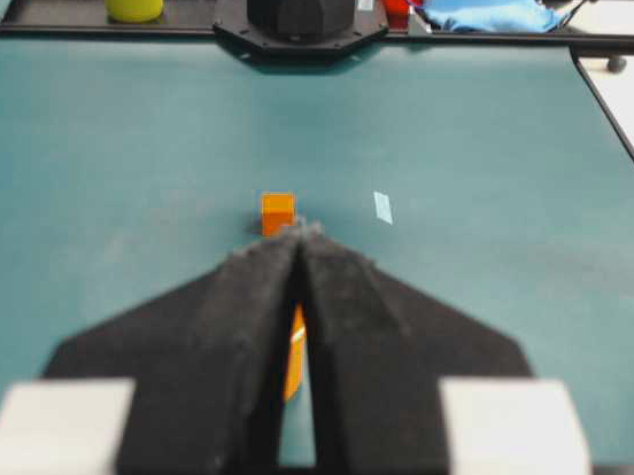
I'm trying to figure out how much farther back the spot at pixel (248, 82) is than the block at (277, 212). Any idea? Round it. Say it as you would aloud.
Twenty-six centimetres

If I'm looking through this camera, how far away is the spot at pixel (540, 203)? Round it. Say it as you would aloud.
Sixty-four centimetres

quick q: the spot at pixel (47, 44) farther from cam than the spot at pixel (383, 177)?
Yep

What depth would a depth sensor at the camera report for the spot at pixel (201, 261)? Round it. Say it as you would aloud.
Fifty-five centimetres

How far from the camera would you say the spot at pixel (315, 122) is? Round it. Say it as you would aloud.
Seventy-five centimetres

what is distance of the spot at pixel (563, 26) to the camera
Round it. Say it as you would aloud.
One hundred three centimetres

The block at (277, 212) is how far from the spot at pixel (540, 203)? Round it. Say it as you would aloud.
Twenty-four centimetres

